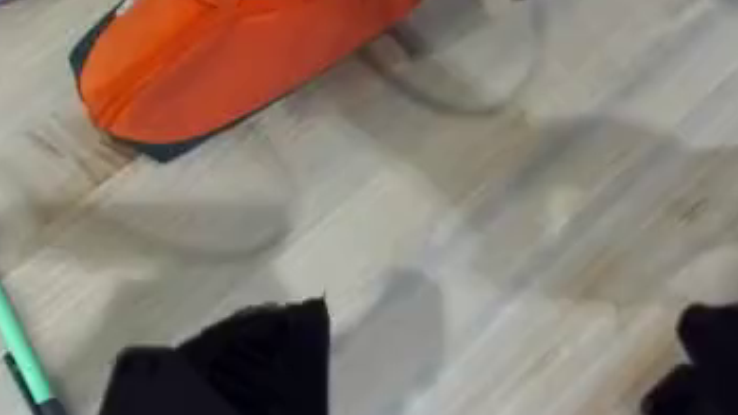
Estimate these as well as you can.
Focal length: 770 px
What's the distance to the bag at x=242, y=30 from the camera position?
0.369 meters.
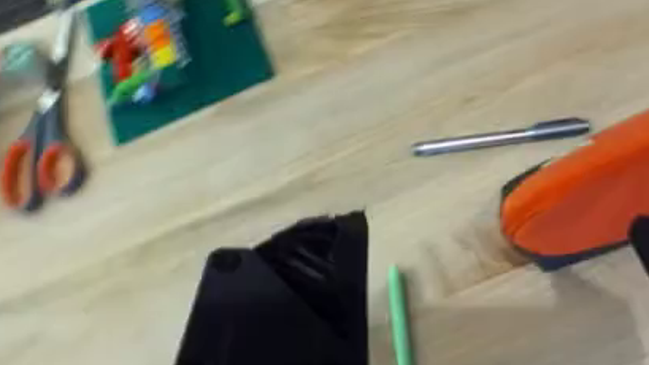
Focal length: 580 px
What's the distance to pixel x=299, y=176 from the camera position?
0.501 meters.
